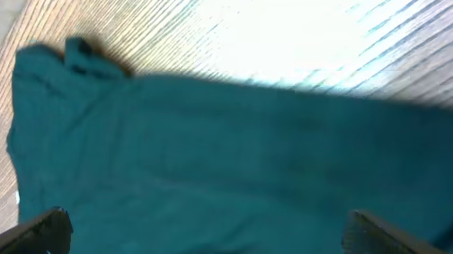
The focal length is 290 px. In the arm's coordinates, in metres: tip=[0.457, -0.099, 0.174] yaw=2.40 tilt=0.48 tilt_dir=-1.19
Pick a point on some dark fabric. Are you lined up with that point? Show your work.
Dark fabric: at (207, 175)
Where the gripper would land: (294, 115)
Gap right in the picture ≈ -0.083 m
Gap up in the picture ≈ -0.074 m
Picture right, in the arm's axes = (cos(yaw), sin(yaw)) = (cos(2.40), sin(2.40)) = (-0.737, 0.675)
Picture up, in the arm's axes = (-sin(yaw), cos(yaw)) = (-0.675, -0.737)
Move = gap right × picture right + gap up × picture up = -0.083 × (-0.737, 0.675) + (-0.074) × (-0.675, -0.737) = (0.111, -0.001) m
Target = tip + move = (0.457, -0.099) + (0.111, -0.001) = (0.568, -0.100) m
Length of the move = √(0.111² + (-0.001)²) = 0.111 m
Lined up (within 0.02 m)? 0.111 ≥ 0.02, so no
